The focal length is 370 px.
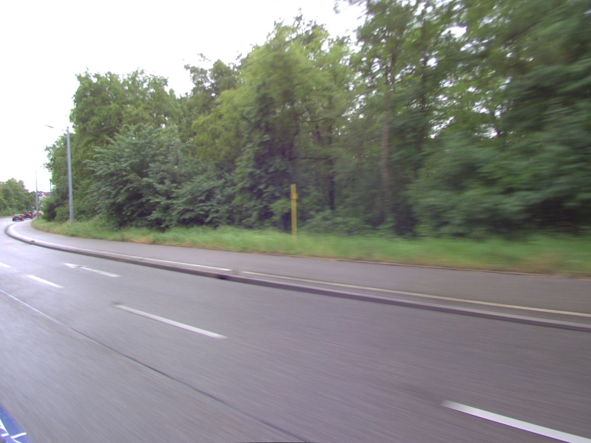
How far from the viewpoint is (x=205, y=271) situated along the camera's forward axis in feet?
32.5

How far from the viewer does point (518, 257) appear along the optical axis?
8249 mm

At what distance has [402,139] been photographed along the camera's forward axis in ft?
52.8

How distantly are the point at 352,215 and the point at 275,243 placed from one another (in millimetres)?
3977

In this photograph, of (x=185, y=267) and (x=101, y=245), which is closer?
(x=185, y=267)

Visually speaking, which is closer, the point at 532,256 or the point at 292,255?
the point at 532,256

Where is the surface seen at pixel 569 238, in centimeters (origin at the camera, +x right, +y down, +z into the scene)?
(642, 38, 894)

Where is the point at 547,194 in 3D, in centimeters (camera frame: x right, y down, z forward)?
(620, -65, 933)

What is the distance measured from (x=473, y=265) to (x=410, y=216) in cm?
658

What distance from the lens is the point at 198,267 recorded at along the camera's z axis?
34.8 ft

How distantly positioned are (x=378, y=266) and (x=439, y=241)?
91.6 inches

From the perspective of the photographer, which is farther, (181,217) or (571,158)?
(181,217)

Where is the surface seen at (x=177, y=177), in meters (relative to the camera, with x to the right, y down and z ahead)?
(-7.33, -2.66, 22.55)

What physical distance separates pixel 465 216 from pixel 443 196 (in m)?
0.92

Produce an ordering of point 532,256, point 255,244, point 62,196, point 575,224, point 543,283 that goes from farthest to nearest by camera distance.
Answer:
point 62,196 → point 255,244 → point 575,224 → point 532,256 → point 543,283

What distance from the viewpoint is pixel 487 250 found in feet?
28.3

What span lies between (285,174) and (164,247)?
6931mm

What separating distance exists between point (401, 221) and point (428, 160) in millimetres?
3428

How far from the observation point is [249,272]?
924 cm

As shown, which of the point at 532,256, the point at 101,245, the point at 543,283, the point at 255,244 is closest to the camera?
the point at 543,283

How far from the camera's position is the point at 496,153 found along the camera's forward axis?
11.2 meters

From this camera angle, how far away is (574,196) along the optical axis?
9013 millimetres

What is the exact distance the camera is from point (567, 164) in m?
8.80
